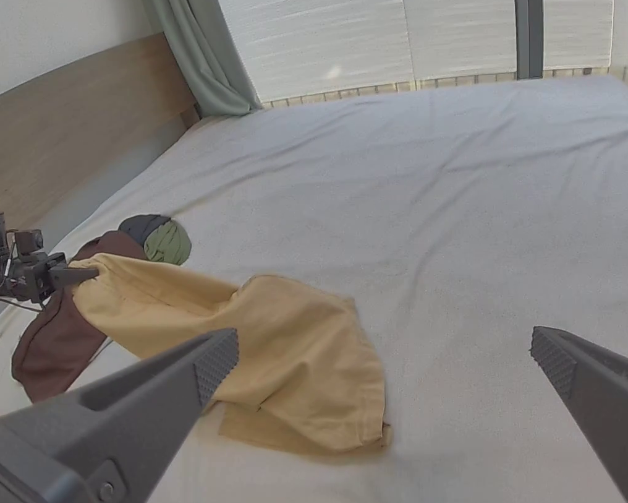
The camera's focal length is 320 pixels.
The picture puts the spot at pixel (x=557, y=101) at a depth of 76.3 cm.
The distance from the camera to the spot at pixel (x=290, y=125) minus the distance to the spot at pixel (x=476, y=169) comes out to 51.9 cm.
The camera is separated from the spot at pixel (x=391, y=45) by 116.2 cm.
The picture puts the spot at pixel (x=355, y=47) at a depth of 121.0 cm.
The picture puts the spot at pixel (x=198, y=11) at a depth of 111.9 cm.
